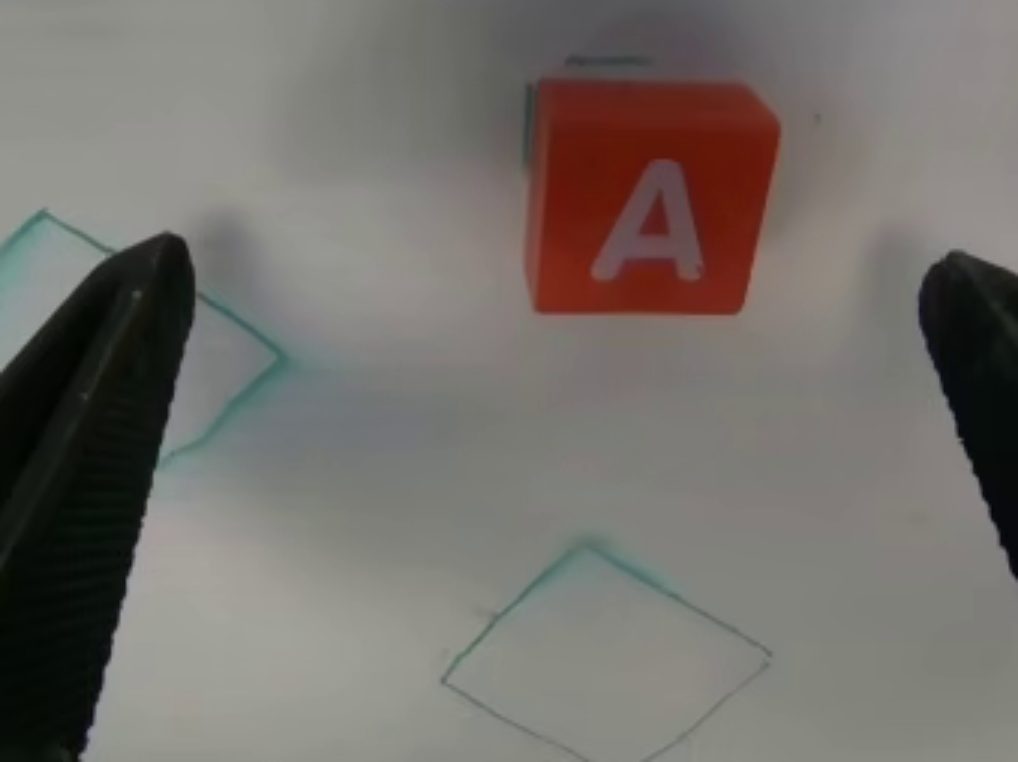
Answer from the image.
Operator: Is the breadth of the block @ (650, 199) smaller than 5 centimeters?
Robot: yes
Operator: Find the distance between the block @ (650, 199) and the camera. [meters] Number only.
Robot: 0.13
